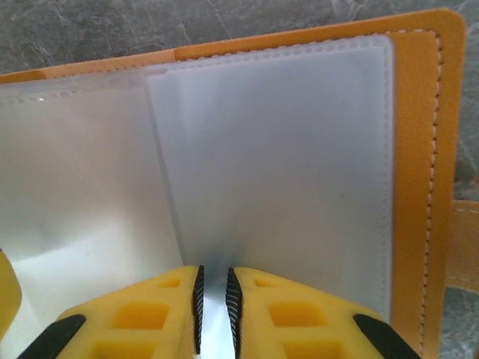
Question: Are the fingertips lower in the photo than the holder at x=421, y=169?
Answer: Yes

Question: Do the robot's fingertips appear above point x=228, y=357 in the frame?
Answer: Yes

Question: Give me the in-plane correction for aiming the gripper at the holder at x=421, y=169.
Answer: Right 4.4 cm; up 4.0 cm

